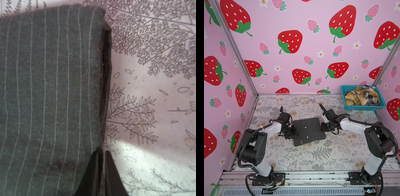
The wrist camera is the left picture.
Operator: How far away does the shirt at <41, 94> sit from the point where this was shot? Measure in millimetres. A rough figure will do.
Robot: Approximately 100 mm
Operator: What depth would a depth sensor at the camera report for point <172, 118>? Measure in millimetres. A rough figure will do.
Robot: Approximately 99 mm
Operator: need distance point <111, 130> to the shirt at <41, 94>
Measure in millimetres. A rough figure will do.
Robot: Approximately 78 mm
Operator: Where along the depth axis is point <150, 55>, counting from the camera? Measure in millimetres. A rough figure will do.
Robot: Approximately 99 mm
Operator: Depth reading at point <14, 147>? Measure in millimetres. A rough figure will do.
Robot: Approximately 111 mm
Operator: Need depth of point <4, 92> from the camera. Measure in millimetres. A rough figure will do.
Robot: Approximately 110 mm
